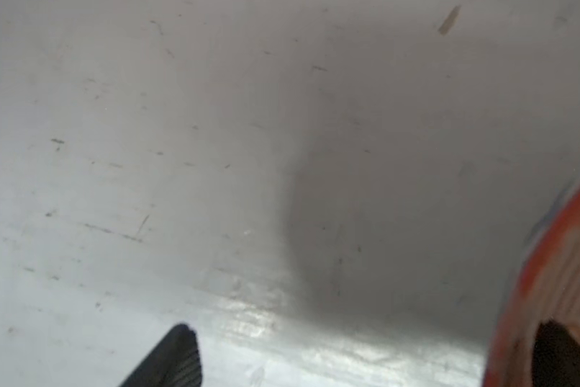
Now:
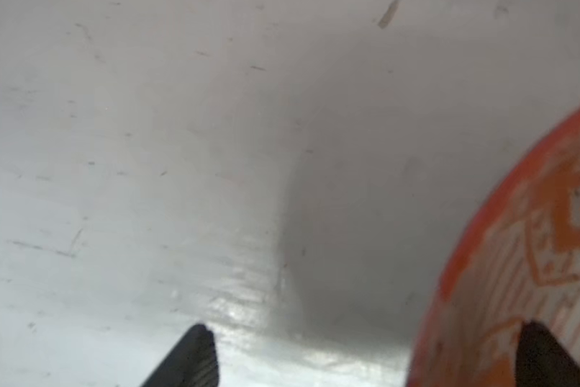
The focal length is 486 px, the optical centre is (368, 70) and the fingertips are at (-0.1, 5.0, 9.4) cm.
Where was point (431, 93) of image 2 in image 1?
[489, 99]
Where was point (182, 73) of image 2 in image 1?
[248, 70]
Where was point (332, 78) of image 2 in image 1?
[392, 80]
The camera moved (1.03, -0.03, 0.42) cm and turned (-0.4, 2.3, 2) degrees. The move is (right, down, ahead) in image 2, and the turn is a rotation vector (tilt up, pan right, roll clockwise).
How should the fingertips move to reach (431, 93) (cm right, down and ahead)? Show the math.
Same point in image 1: (489, 99)
Lens distortion: small
With the camera's turn undone = (489, 99) rotated by (0.4, -2.3, -2) degrees = (469, 91)
Shift in x = 469 - 431 = 38 px
Pixels from centre = 469 - 368 = 101 px
Depth = (focal length * move right - pixels from centre * move ahead) / shift = (486 * 1.03 - 101 * 0.42) / 38 = (500.58 - 42.42) / 38 = 458.16 / 38 = 12.1 cm
Right of the camera = (x - centre x) * depth / focal length = (431 - 368) * 12.1 / 486 = 1.6 cm
Down from the camera = (y - centre y) * depth / focal length = (93 - 70) * 12.1 / 486 = 0.6 cm
From the fingertips = (right, down, depth) - fingertips = (1.6, 0.6, 12.1) - (-0.1, 5.0, 9.4) = (1.7, -4.4, 2.7) cm
Between the fingers? no
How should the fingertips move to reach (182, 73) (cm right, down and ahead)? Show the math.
Same point in image 1: (248, 70)
Lens distortion: small
With the camera's turn undone = (248, 70) rotated by (0.4, -2.3, -2) degrees = (227, 71)
Shift in x = 227 - 182 = 45 px
Pixels from centre = 227 - 368 = -141 px
Depth = (focal length * move right - pixels from centre * move ahead) / shift = (486 * 1.03 - (-141) * 0.42) / 45 = (500.58 - (-59.22)) / 45 = 559.8 / 45 = 12.4 cm
Right of the camera = (x - centre x) * depth / focal length = (182 - 368) * 12.4 / 486 = -4.7 cm
Down from the camera = (y - centre y) * depth / focal length = (73 - 70) * 12.4 / 486 = 0.1 cm
From the fingertips = (right, down, depth) - fingertips = (-4.7, 0.1, 12.4) - (-0.1, 5.0, 9.4) = (-4.6, -4.9, 3.0) cm
Between the fingers? no
